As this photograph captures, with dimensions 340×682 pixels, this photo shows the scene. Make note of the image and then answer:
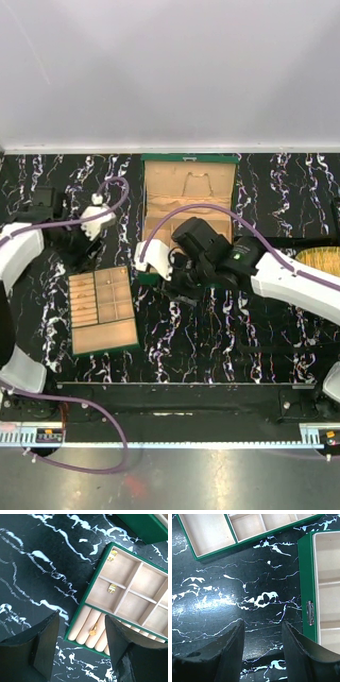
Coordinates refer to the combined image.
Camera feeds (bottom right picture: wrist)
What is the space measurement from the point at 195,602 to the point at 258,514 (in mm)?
175

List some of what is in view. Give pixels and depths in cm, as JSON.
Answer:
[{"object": "green box", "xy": [306, 584], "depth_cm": 24.8}]

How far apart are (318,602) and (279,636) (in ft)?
0.345

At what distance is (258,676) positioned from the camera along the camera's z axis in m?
0.302

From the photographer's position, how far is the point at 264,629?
0.290 m

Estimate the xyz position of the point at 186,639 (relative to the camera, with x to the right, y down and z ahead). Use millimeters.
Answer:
(-122, 72, 286)

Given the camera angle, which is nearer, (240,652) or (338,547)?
(240,652)

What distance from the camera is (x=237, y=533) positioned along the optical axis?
262 mm

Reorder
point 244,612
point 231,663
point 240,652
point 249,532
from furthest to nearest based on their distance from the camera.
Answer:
point 244,612 → point 249,532 → point 240,652 → point 231,663

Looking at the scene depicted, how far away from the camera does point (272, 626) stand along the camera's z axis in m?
0.290

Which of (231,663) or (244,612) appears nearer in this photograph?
(231,663)

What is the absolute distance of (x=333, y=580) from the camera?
0.913 ft

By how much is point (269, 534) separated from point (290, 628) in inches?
7.33

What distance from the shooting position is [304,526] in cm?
26.9

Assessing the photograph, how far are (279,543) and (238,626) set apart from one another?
0.628 feet

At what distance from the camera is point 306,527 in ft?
0.885

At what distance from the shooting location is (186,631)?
284 millimetres

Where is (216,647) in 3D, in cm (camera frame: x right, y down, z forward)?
(-2.1, 2.6, 8.5)
